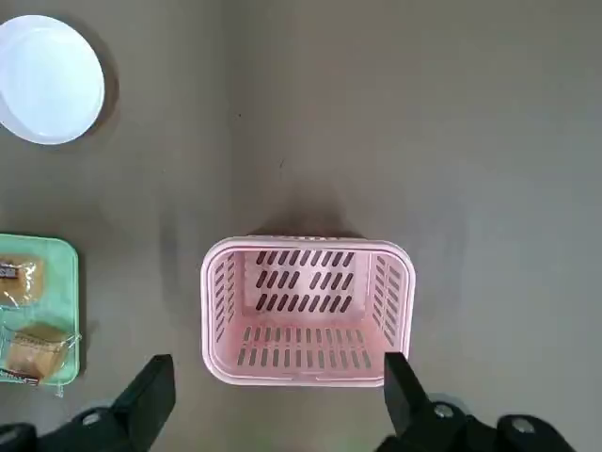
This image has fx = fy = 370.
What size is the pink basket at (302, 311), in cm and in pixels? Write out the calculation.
Actual size: about 27.6 cm
Opposite edges: (202, 310), (411, 313)
Apparent size = sqrt((411 - 202)^2 + (313 - 310)^2) = 209 px
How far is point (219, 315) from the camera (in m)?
0.514
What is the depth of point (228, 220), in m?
0.604
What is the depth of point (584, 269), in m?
0.624
